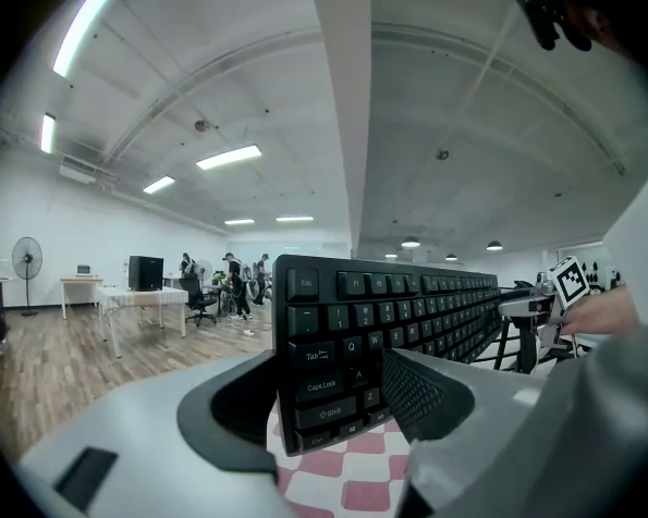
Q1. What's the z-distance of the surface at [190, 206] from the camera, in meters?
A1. 4.882 m from the camera.

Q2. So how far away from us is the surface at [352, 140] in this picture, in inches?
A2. It's 45.1 in away.

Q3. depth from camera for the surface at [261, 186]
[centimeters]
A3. Approximately 468.6 cm.

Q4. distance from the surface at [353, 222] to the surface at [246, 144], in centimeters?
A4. The distance is about 276.9 cm.

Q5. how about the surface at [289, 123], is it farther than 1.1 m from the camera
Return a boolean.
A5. true

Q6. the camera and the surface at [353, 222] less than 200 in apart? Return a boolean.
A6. true

